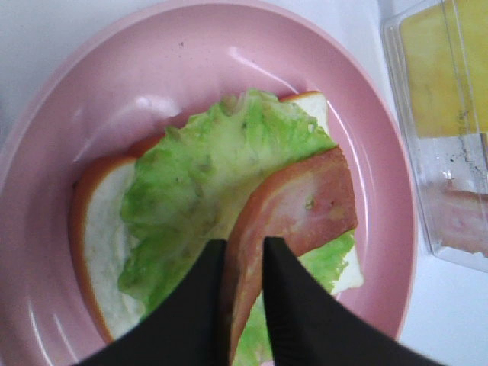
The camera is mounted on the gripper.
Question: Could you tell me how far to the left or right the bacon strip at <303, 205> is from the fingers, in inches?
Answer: 1.1 to the right

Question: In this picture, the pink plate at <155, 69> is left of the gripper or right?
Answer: left

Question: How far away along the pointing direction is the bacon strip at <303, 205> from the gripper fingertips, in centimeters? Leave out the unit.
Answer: 4.2

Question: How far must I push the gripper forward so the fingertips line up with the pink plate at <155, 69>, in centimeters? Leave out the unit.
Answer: 6.1

